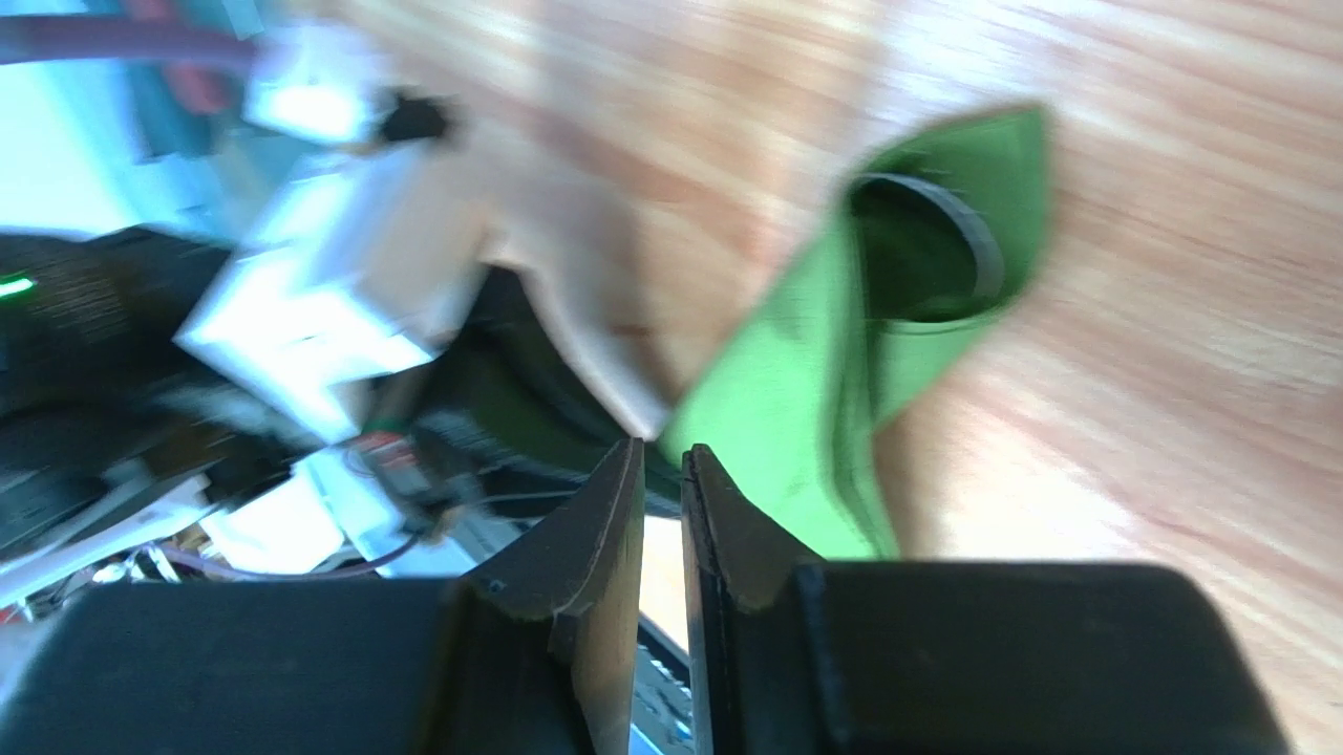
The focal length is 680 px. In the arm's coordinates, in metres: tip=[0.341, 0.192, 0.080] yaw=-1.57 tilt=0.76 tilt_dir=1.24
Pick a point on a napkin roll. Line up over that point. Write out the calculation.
Napkin roll: at (788, 409)
Spot straight below the gripper: (793, 350)
Error right in the picture ~ 0.001 m
Error up in the picture ~ -0.020 m
Picture right, in the arm's axes = (cos(yaw), sin(yaw)) = (cos(-1.57), sin(-1.57)) = (0.001, -1.000)
Picture up, in the arm's axes = (-sin(yaw), cos(yaw)) = (1.000, 0.001)
Move = error right * picture right + error up * picture up = 0.001 * (0.001, -1.000) + (-0.020) * (1.000, 0.001) = (-0.020, -0.001) m
Target = tip + move = (0.341, 0.192) + (-0.020, -0.001) = (0.321, 0.191) m
Distance to move = sqrt((-0.020)**2 + (-0.001)**2) = 0.02002 m
Lined up before the move (within 0.02 m)? 0.02002 >= 0.02, so no
